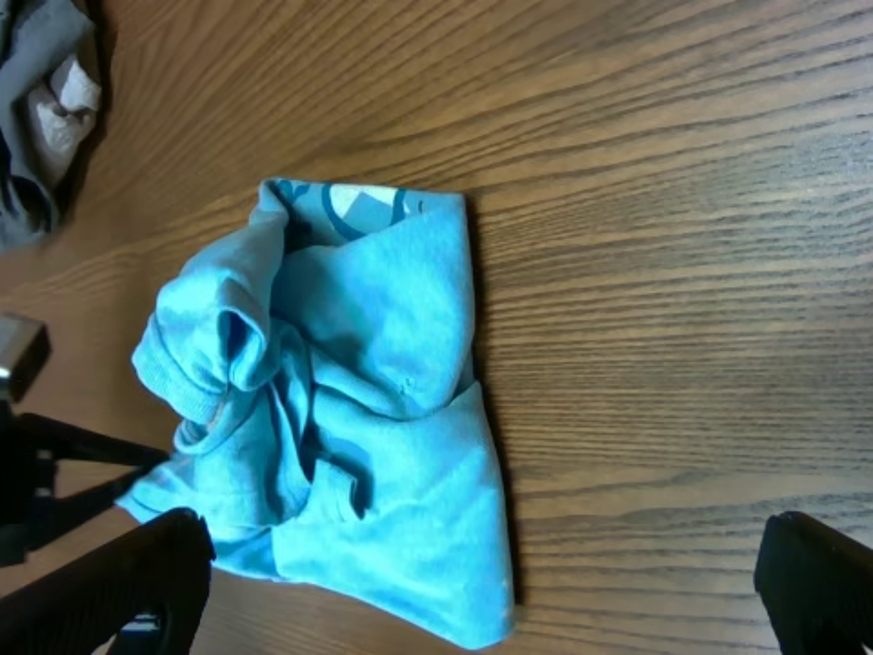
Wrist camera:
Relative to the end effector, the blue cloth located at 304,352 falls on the left.
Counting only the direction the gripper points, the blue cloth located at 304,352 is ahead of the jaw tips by 0.18 m.
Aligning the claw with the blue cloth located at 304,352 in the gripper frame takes 0.09 m left and 0.06 m down.
